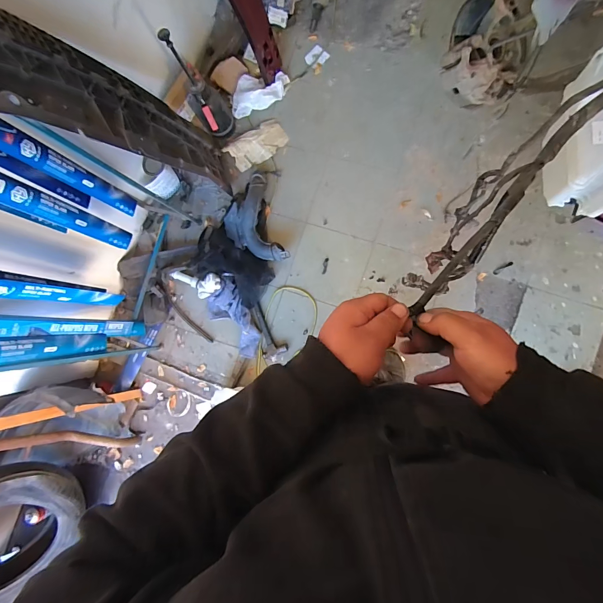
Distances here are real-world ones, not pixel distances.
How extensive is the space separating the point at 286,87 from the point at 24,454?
1857mm

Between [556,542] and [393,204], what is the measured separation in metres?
1.34

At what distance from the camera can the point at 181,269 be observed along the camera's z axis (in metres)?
1.49

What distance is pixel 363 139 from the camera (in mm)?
1523

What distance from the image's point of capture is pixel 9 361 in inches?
34.36

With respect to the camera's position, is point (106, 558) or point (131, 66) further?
point (131, 66)

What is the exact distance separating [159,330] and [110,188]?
628 mm

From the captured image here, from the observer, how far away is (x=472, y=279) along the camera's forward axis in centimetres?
136.6

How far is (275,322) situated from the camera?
1.46 meters

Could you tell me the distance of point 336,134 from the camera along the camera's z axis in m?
1.57

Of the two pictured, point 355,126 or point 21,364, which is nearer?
point 21,364

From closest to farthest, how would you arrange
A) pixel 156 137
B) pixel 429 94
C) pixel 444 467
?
pixel 444 467 < pixel 156 137 < pixel 429 94

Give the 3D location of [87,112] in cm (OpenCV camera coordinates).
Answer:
(-56.4, -49.8, 90.4)

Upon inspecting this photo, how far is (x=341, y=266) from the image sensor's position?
1453mm

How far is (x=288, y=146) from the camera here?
1.49 meters

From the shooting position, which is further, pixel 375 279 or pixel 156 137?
pixel 375 279

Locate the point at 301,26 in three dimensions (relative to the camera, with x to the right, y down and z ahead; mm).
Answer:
(1, -1217, 1521)

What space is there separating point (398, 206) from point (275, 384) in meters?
1.26

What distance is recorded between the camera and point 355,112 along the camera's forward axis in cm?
150.2

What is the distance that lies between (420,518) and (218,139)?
1.64 m

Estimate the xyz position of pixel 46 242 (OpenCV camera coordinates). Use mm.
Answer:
(-851, -197, 1146)

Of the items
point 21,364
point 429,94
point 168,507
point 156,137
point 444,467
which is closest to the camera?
point 444,467

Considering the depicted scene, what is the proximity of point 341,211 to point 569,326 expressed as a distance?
0.98 metres
